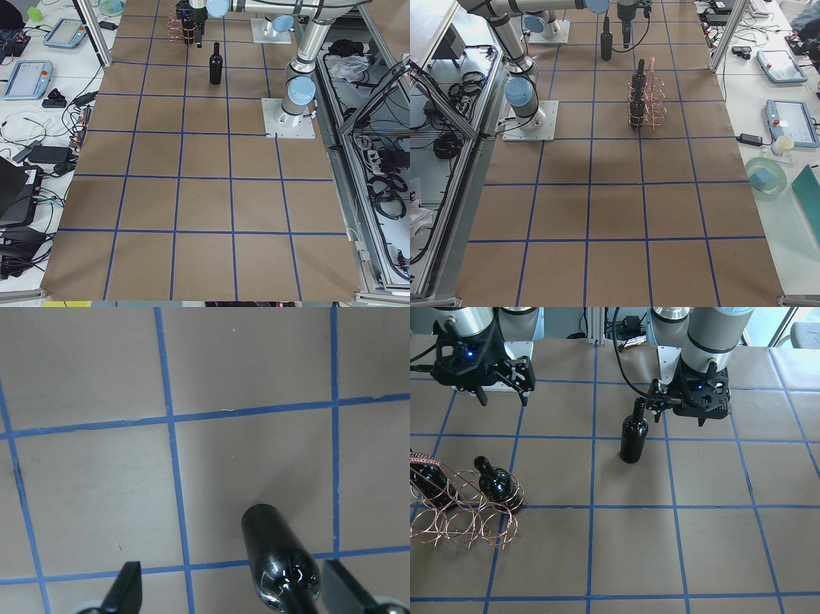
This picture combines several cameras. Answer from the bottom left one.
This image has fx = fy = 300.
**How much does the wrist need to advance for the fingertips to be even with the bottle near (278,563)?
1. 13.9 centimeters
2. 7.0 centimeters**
1. 13.9 centimeters

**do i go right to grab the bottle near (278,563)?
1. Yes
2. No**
1. Yes

